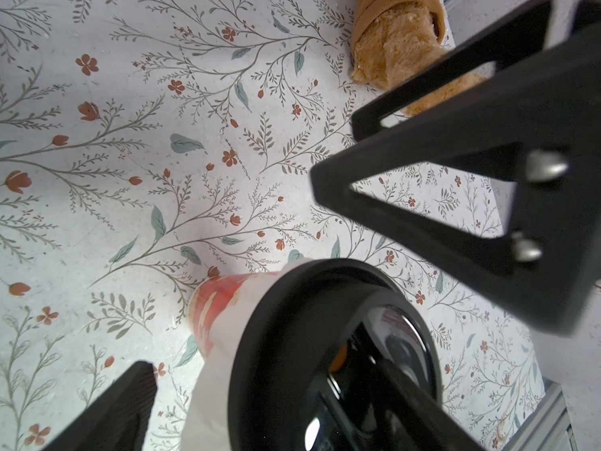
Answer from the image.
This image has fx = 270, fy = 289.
Point (501, 336) is less than 900 mm from camera, true? (yes/no) yes
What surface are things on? They are on a white surface with a pattern of flowers, leaves and thin branches.
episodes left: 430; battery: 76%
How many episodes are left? There are 430 episodes left.
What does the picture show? A black gripper is above a cup with a shiny black lid on a floral-patterned surface, with a brown, crumbly-looking item near the top edge.
Point (457, 329) or the point at (397, 36), which one's closer? the point at (397, 36)
